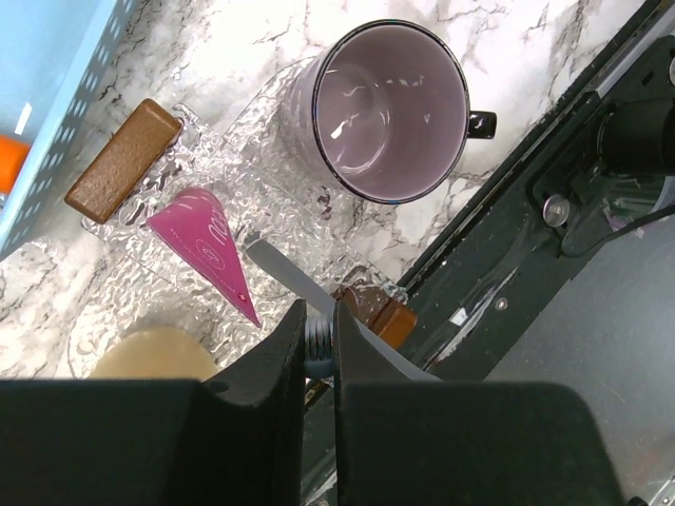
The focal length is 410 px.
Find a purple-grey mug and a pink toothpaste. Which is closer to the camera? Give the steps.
Purple-grey mug: at (378, 118), depth ≈ 28.7 cm
Pink toothpaste: at (191, 224), depth ≈ 14.3 cm
Depths: 14.3 < 28.7
Closer: pink toothpaste
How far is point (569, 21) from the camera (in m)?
0.337
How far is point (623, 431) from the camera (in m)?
0.493
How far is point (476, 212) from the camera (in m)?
0.350
